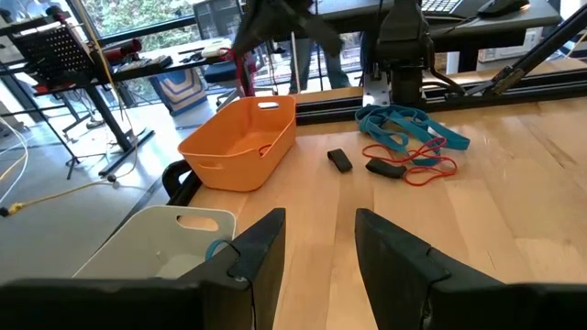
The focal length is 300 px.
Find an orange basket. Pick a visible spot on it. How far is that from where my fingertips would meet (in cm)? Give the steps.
Where the fingertips would meet: pixel (323, 219), depth ≈ 11.0 cm
Orange basket: pixel (225, 157), depth ≈ 42.3 cm
Forward = object depth - fingertip depth = 42.3 - 11.0 = 31.3 cm
Right of the fingertips ≈ -11.1 cm
Down from the fingertips ≈ -3.4 cm
Distance = √(forward² + right² + down²) = √(31.3² + (-11.1)² + (-3.4)²) = 33.4 cm
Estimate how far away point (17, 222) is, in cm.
219.7
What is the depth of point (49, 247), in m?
1.865
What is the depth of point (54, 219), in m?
2.125
